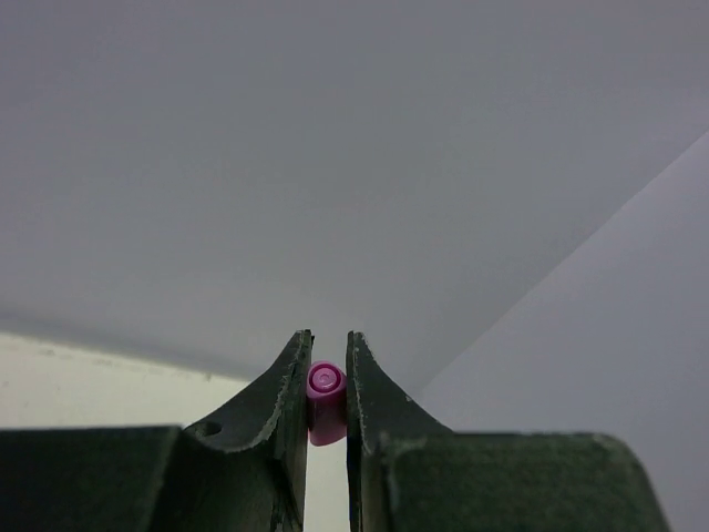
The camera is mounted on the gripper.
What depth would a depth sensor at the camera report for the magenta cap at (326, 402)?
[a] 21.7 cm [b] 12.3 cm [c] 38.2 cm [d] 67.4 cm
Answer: [b] 12.3 cm
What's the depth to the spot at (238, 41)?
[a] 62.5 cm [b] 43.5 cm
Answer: [b] 43.5 cm
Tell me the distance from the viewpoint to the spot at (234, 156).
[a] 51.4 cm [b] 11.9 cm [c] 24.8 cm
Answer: [a] 51.4 cm
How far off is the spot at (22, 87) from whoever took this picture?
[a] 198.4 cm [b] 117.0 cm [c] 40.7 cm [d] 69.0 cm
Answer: [c] 40.7 cm
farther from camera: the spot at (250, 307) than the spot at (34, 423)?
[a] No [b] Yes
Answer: [b] Yes
